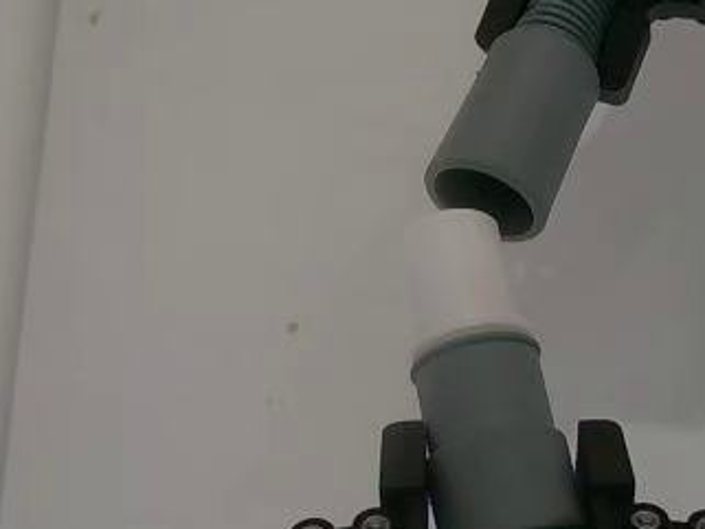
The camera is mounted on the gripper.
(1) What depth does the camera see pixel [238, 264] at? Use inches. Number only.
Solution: 15.5
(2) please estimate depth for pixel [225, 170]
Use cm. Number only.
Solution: 43.4
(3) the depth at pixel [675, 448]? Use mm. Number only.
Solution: 258
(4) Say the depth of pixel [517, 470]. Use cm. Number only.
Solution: 14.7
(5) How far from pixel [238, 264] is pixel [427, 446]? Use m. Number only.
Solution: 0.244
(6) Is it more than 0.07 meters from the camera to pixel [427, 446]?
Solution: Yes
